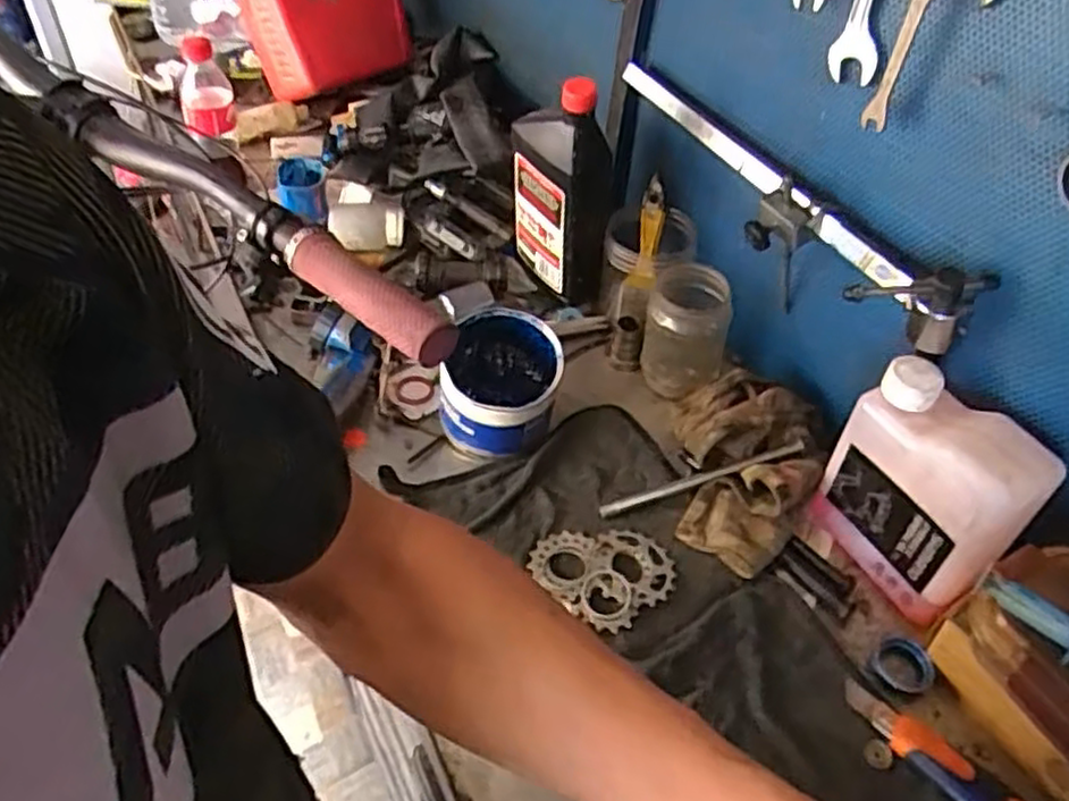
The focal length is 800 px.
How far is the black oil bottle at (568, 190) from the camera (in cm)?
78.6
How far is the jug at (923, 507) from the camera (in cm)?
58.2
